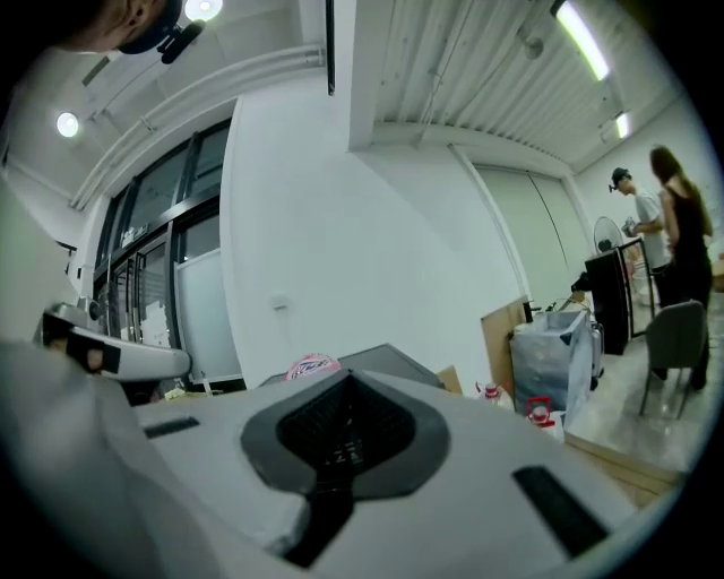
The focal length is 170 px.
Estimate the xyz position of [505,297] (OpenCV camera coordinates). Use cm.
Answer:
(120.0, 7.5, 113.3)

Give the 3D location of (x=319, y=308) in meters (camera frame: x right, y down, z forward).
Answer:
(-0.232, 0.120, 1.038)

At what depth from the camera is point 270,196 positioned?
112.2 cm

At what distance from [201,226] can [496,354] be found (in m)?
3.01

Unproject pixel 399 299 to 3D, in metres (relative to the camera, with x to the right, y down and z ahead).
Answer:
(0.274, 0.066, 1.074)

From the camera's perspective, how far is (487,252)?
117.9 cm

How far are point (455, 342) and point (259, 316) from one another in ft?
4.33

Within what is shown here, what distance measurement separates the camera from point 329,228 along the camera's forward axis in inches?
43.67

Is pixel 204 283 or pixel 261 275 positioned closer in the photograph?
pixel 261 275

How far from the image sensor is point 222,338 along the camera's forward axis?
124.6 cm

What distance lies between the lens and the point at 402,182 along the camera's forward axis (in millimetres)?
1208

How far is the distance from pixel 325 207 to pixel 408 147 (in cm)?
103.2

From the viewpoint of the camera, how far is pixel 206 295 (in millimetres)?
1294

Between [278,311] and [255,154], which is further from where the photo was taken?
[255,154]

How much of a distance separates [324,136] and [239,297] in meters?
1.55

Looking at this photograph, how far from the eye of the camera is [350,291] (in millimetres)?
1062

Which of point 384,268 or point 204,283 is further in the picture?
point 204,283

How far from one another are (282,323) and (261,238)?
609 mm

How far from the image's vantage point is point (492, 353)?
1035 mm

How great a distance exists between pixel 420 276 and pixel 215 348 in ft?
5.93

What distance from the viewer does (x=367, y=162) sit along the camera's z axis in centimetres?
121.6
